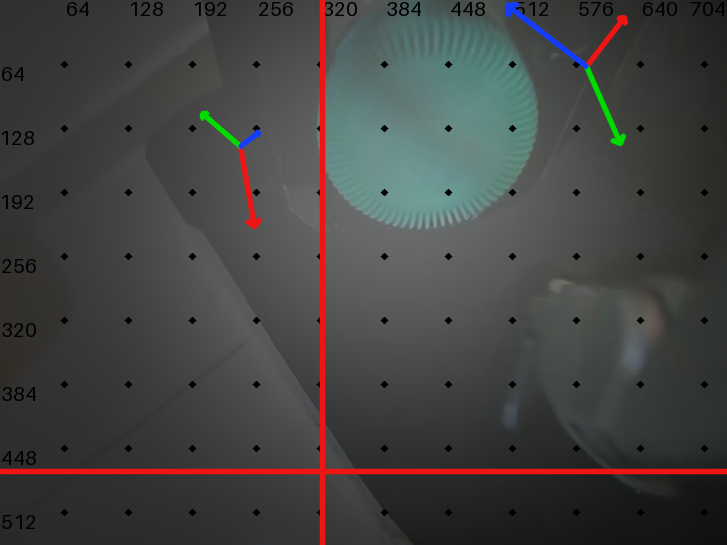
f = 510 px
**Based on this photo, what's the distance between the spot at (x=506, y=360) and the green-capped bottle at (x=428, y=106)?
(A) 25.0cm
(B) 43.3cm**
B

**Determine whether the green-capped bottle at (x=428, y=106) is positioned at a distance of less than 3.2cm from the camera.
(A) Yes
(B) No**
B

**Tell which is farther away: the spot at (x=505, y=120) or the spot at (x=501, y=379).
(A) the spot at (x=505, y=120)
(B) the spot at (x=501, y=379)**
B

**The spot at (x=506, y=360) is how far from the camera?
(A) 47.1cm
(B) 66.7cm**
A

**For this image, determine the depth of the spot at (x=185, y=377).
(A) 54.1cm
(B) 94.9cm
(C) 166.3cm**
A

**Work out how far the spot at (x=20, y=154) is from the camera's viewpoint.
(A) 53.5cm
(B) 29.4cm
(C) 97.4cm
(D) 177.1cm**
A

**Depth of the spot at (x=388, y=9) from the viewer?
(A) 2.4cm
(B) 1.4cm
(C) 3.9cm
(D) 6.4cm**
D

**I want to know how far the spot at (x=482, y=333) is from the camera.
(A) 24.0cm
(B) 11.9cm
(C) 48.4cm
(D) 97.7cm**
C

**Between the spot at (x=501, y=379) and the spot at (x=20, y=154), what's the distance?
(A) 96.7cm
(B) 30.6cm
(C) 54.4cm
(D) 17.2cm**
C

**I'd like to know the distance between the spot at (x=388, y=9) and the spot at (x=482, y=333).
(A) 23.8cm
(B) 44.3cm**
B

